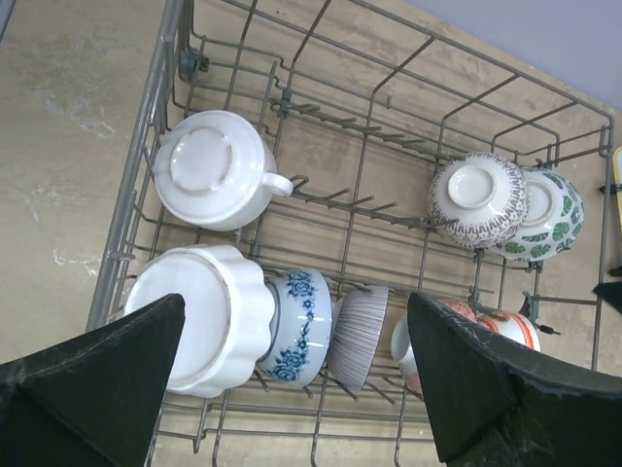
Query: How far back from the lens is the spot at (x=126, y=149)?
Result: roughly 41.2 cm
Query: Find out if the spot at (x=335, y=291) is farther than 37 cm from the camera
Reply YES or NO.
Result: YES
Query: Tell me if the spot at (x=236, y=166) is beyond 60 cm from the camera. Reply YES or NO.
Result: NO
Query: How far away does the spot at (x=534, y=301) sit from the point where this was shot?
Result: roughly 58.7 cm
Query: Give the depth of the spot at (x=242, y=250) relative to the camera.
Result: roughly 44.6 cm
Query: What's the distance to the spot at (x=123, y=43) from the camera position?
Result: roughly 42.0 cm
